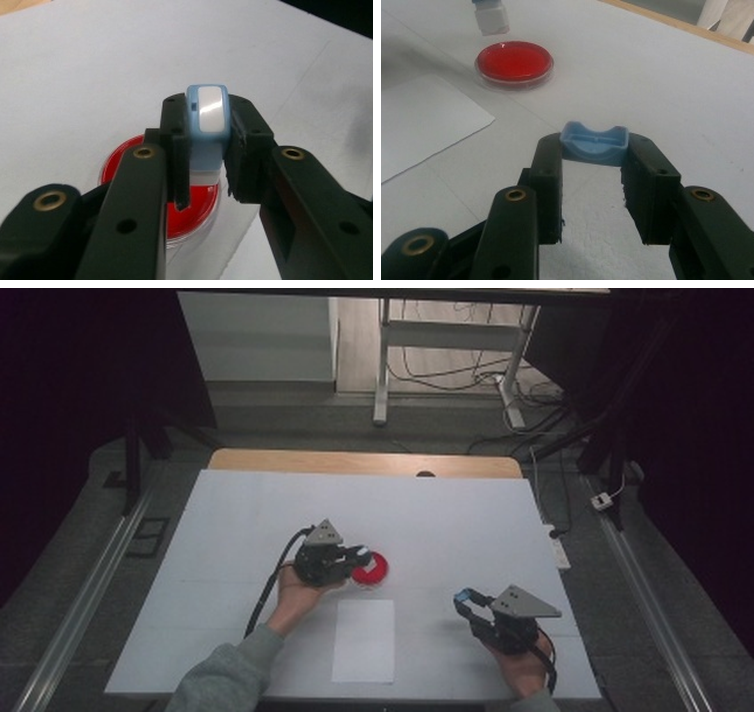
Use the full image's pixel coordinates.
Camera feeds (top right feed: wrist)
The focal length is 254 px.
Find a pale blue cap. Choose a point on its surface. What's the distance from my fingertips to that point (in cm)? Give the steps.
Where the fingertips would meet: pixel (590, 154), depth ≈ 11.2 cm
Pale blue cap: pixel (595, 142), depth ≈ 8.7 cm
Ahead = object depth - fingertip depth = 8.7 - 11.2 = -2.5 cm
Right of the fingertips ≈ 0.0 cm
Down from the fingertips ≈ -0.5 cm
Straight-line distance = √(ahead² + right² + down²) = √((-2.5)² + 0.0² + (-0.5)²) = 2.5 cm
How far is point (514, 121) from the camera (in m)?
0.216
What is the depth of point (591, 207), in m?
0.165
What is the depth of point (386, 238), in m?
0.141
